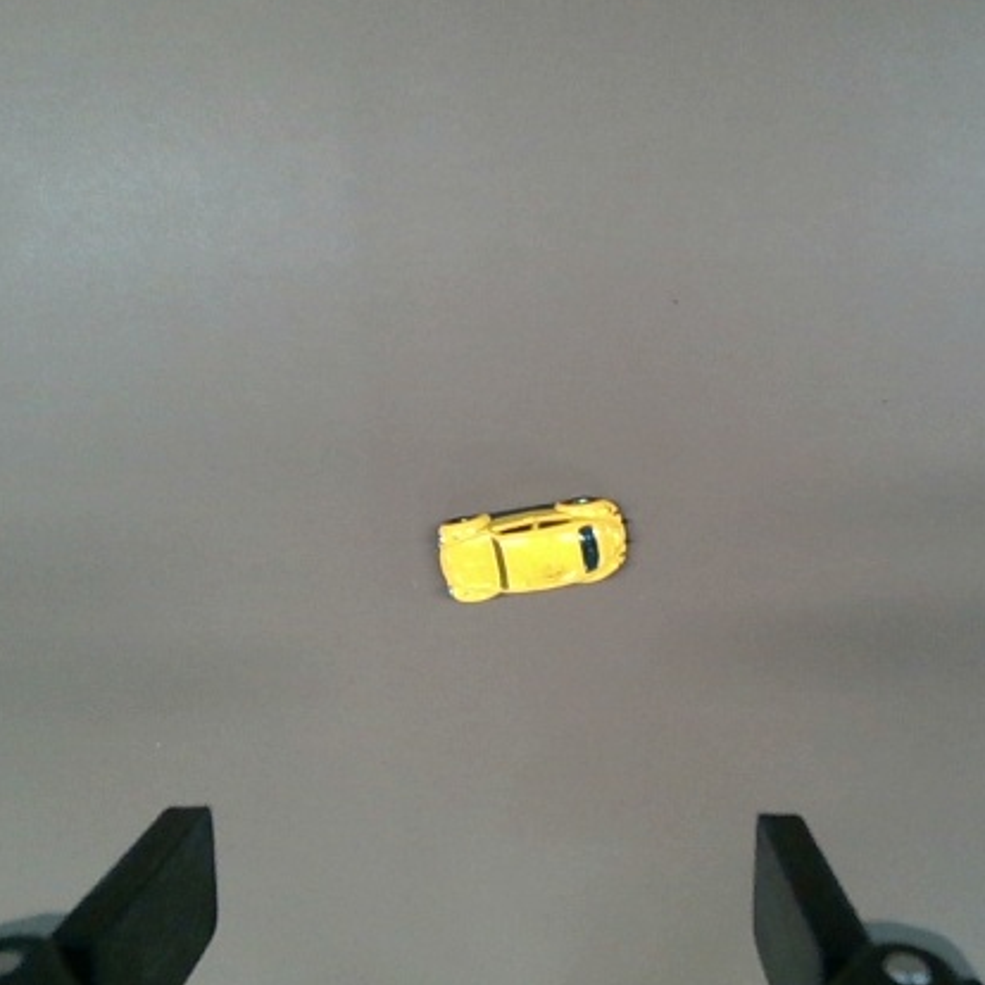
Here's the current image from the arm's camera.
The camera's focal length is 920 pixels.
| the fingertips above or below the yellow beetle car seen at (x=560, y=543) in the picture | below |
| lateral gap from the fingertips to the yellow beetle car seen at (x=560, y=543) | 1.8 cm to the right |
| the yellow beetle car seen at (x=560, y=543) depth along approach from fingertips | 33.3 cm |
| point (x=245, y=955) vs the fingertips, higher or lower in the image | lower |
